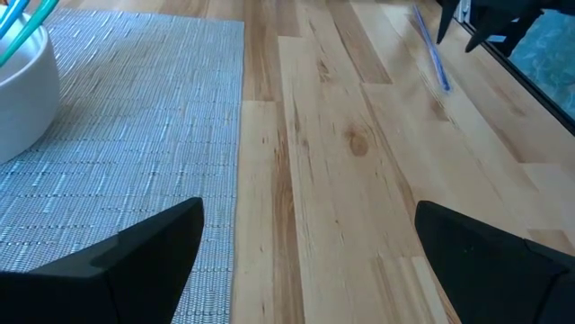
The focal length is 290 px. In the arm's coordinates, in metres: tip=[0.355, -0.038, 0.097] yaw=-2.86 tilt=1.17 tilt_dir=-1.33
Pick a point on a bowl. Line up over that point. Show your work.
Bowl: at (29, 72)
Where the gripper would land: (292, 309)
Offset right in the picture ≈ -0.172 m
Offset up in the picture ≈ 0.102 m
Picture right, in the arm's axes = (cos(yaw), sin(yaw)) = (cos(-2.86), sin(-2.86)) = (-0.961, -0.278)
Picture up, in the arm's axes = (-sin(yaw), cos(yaw)) = (0.278, -0.961)
Move = offset right · picture right + offset up · picture up = -0.172 · (-0.961, -0.278) + 0.102 · (0.278, -0.961) = (0.194, -0.050) m
Goal = tip + move = (0.355, -0.038) + (0.194, -0.050) = (0.549, -0.088) m
Distance to move = √(0.194² + (-0.050)²) = 0.200 m
Lined up before the move (within 0.02 m)? 0.200 ≥ 0.02, so no
